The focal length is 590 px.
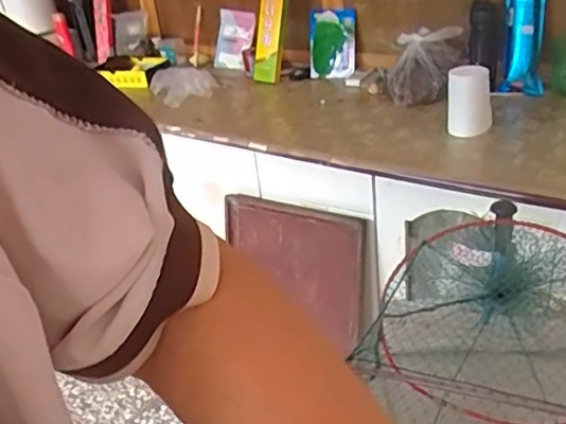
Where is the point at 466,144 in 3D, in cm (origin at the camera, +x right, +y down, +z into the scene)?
(35.8, -13.1, 114.4)

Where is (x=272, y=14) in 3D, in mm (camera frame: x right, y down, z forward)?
(-25, -505, 1531)

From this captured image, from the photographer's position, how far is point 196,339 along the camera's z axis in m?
0.246

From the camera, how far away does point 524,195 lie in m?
0.964

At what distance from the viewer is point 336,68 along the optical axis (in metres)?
1.552

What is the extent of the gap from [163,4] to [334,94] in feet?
2.326

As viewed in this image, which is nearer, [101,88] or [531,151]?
[101,88]

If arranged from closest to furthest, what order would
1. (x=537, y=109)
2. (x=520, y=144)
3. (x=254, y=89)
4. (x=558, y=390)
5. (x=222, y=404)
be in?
(x=222, y=404) → (x=558, y=390) → (x=520, y=144) → (x=537, y=109) → (x=254, y=89)

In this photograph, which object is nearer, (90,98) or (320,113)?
(90,98)

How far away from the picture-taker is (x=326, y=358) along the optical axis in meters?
0.243

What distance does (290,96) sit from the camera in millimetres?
1485

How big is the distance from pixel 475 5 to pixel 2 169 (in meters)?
1.322

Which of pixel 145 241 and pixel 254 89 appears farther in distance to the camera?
pixel 254 89

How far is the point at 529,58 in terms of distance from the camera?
4.227 feet

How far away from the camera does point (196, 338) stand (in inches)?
9.68

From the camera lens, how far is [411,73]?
4.467 ft

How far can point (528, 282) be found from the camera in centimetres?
61.2

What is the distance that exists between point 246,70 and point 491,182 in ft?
2.937

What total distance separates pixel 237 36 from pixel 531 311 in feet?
4.258

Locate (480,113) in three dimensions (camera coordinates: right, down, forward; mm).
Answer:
(387, -192, 1153)

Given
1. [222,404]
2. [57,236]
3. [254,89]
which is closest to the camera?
[57,236]

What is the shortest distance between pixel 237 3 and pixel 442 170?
2.896ft

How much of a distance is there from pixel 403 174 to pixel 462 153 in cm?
13.1
